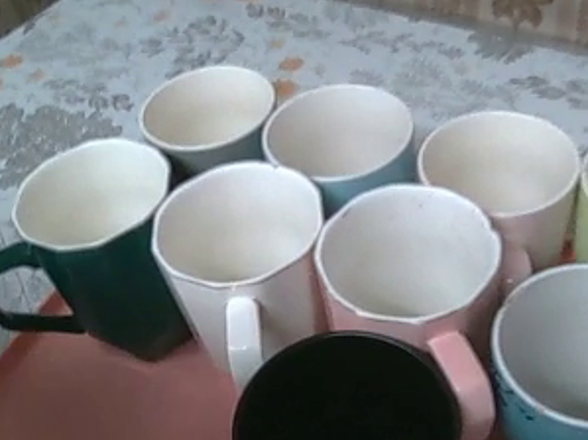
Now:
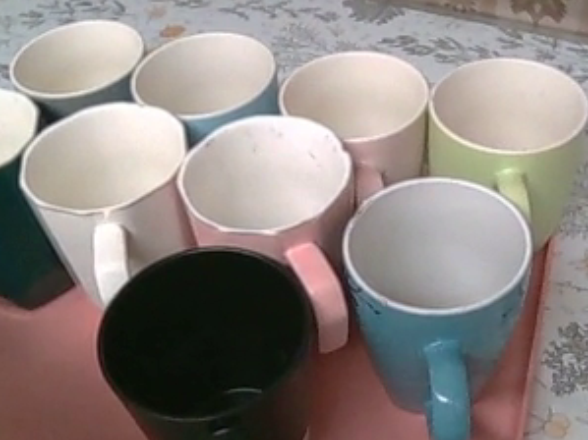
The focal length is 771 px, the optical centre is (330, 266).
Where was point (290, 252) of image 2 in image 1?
[433, 341]
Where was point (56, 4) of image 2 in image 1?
[174, 32]
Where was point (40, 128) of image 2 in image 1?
[171, 187]
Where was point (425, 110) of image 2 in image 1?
[577, 183]
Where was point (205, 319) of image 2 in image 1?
[337, 401]
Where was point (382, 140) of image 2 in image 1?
[530, 215]
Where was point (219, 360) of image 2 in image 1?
out of view
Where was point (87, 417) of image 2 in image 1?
out of view
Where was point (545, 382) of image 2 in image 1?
out of view
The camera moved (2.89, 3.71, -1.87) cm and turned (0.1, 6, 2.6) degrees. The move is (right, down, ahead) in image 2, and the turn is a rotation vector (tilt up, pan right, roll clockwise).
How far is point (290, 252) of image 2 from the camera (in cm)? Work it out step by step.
In image 1: (433, 341)
Lens distortion: small
Without the rotation = (433, 341) rotated by (-0.1, -6, -2.6) degrees = (355, 339)
Shift in y = 339 - 252 = 87 px
Pixels from centre = 339 - 266 = 73 px
Depth = (focal length · move down - pixels from centre · move ahead) / shift = (771 · 3.71 - 73 · (-1.87)) / 87 = (2860.41 - (-136.51)) / 87 = 2996.92 / 87 = 34.4 cm
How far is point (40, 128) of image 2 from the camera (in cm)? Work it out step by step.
In image 1: (171, 187)
Lens distortion: small
Without the rotation = (171, 187) rotated by (-0.1, -6, -2.6) degrees = (81, 196)
Shift in y = 196 - 128 = 68 px
Pixels from centre = 196 - 266 = -70 px
Depth = (focal length · move down - pixels from centre · move ahead) / shift = (771 · 3.71 - (-70) · (-1.87)) / 68 = (2860.41 - 130.9) / 68 = 2729.51 / 68 = 40.1 cm
